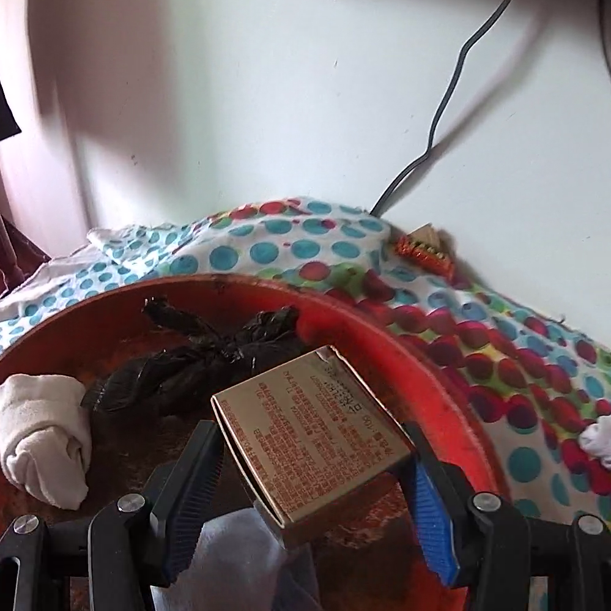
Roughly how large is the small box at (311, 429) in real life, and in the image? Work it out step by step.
Real size ≈ 4.9 cm
Opposite edges: (282, 364), (351, 517)
Size in the image = √((351 − 282)² + (517 − 364)²) = 168 px
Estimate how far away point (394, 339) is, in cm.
23.4
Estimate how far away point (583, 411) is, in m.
0.249
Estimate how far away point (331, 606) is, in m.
0.152
